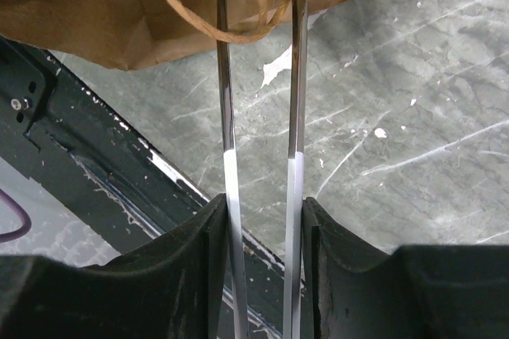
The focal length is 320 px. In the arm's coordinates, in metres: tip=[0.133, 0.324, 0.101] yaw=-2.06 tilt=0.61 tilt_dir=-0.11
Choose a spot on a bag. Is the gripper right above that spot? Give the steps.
Bag: at (148, 43)
Going straight down, the gripper lands at: (304, 152)
Offset right in the picture ~ -0.113 m
Offset up in the picture ~ 0.078 m
Picture right, in the arm's axes = (cos(yaw), sin(yaw)) = (cos(-2.06), sin(-2.06)) = (-0.470, -0.883)
Picture up, in the arm's axes = (-sin(yaw), cos(yaw)) = (0.883, -0.470)
Move = offset right * picture right + offset up * picture up = -0.113 * (-0.470, -0.883) + 0.078 * (0.883, -0.470) = (0.122, 0.063) m
Goal = tip + move = (0.133, 0.324) + (0.122, 0.063) = (0.255, 0.387) m
Distance to move = sqrt(0.122**2 + 0.063**2) = 0.137 m
Lined up (within 0.02 m)? 0.137 >= 0.02, so no
